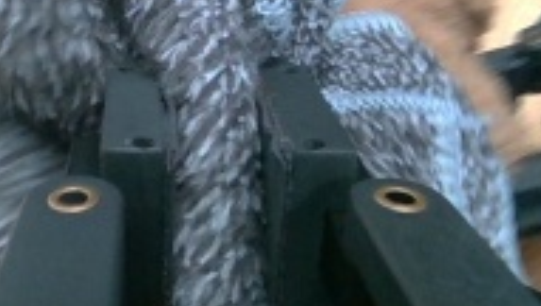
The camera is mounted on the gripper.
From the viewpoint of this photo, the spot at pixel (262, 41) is 11.1cm away.
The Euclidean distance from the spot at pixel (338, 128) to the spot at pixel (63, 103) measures 4.9cm.
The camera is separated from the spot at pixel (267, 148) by 9.2cm.
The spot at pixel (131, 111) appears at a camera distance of 9.0cm.
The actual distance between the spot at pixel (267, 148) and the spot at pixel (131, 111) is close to 2.1cm.
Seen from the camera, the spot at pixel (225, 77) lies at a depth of 9.8cm.
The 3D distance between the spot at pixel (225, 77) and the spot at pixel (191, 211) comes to 2.2cm.
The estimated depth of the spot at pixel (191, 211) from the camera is 9.1cm.
